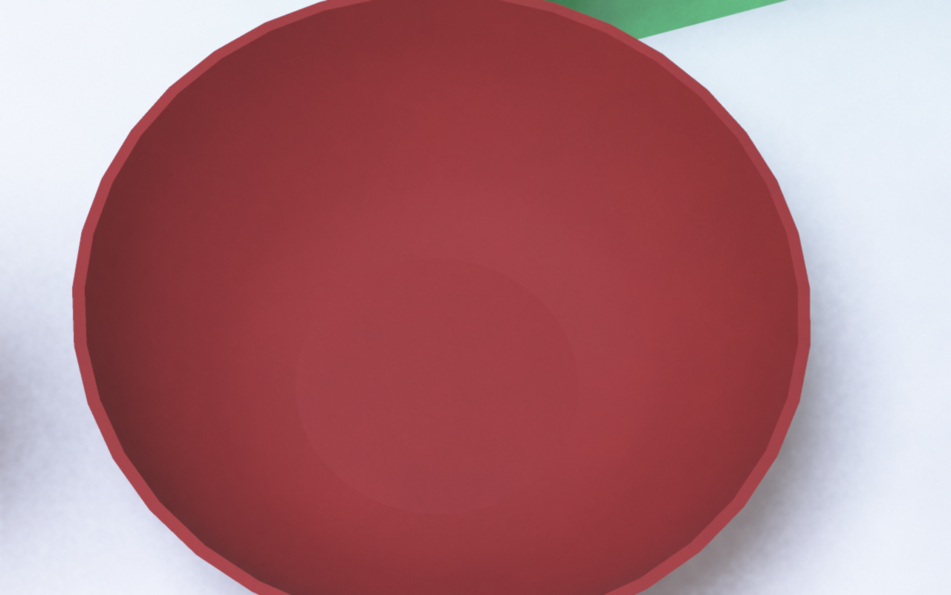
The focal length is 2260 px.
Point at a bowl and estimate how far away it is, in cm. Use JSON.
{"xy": [441, 305], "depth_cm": 60.0}
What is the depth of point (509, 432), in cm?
58.4
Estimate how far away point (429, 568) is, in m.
0.558
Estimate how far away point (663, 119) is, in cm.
58.4
